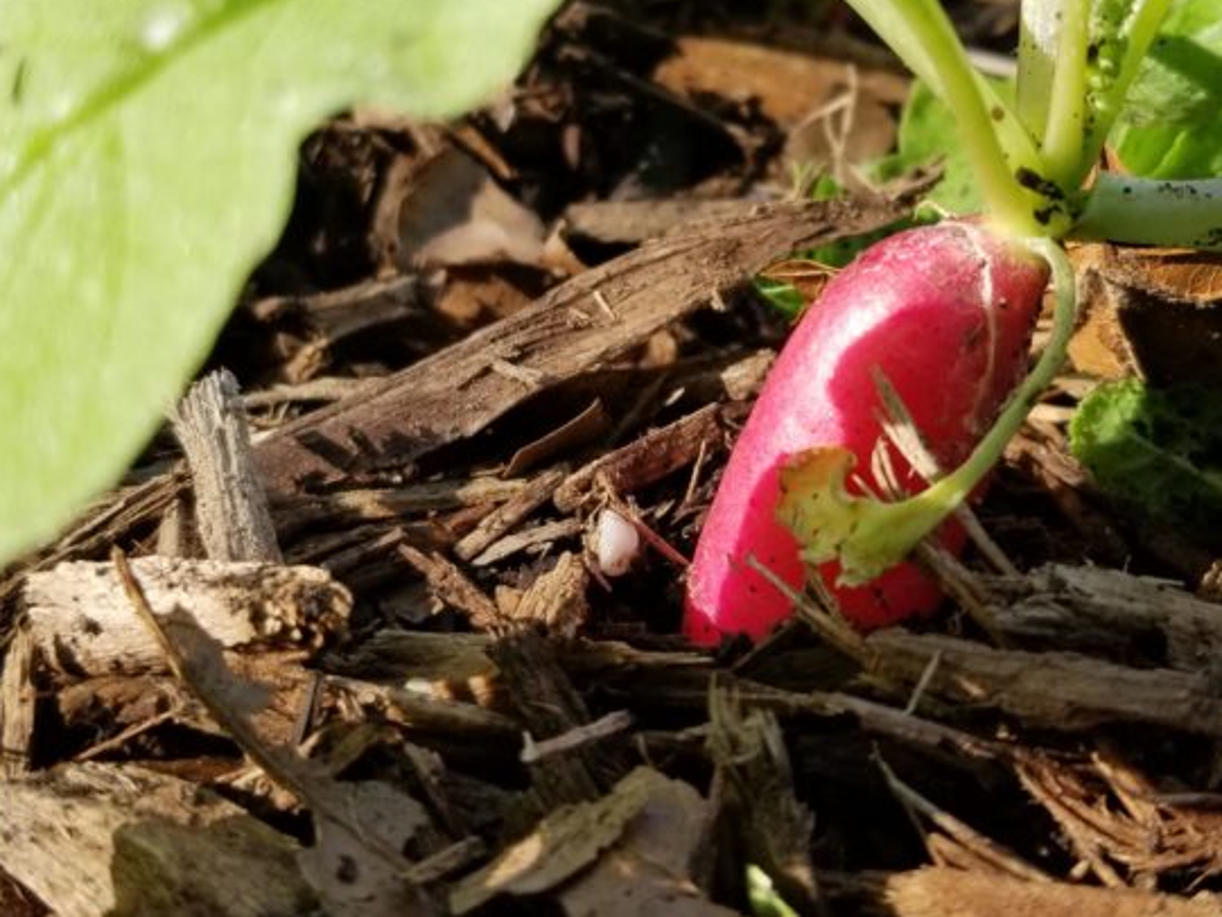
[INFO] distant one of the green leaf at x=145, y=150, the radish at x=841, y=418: The radish
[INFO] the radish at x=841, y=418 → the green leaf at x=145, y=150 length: 72 millimeters
